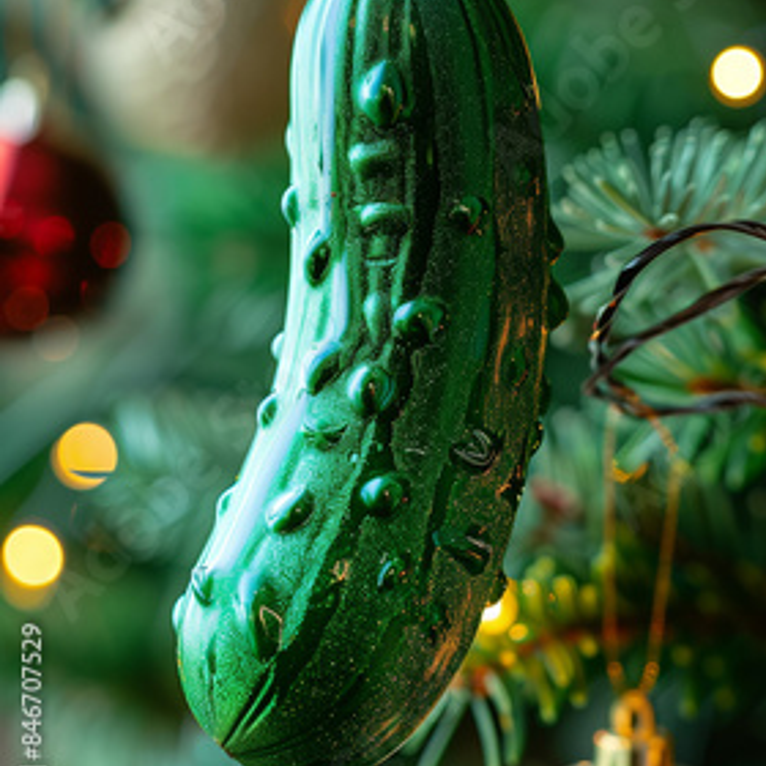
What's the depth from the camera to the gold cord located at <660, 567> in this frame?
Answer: around 32.1 centimeters
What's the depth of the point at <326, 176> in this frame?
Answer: around 23.2 centimeters
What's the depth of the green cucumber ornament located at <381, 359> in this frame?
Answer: around 22.7 centimeters
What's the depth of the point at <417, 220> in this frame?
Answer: around 22.8 centimeters
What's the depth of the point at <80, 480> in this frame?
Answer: around 41.9 centimeters
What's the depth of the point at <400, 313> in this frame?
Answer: around 22.6 centimeters
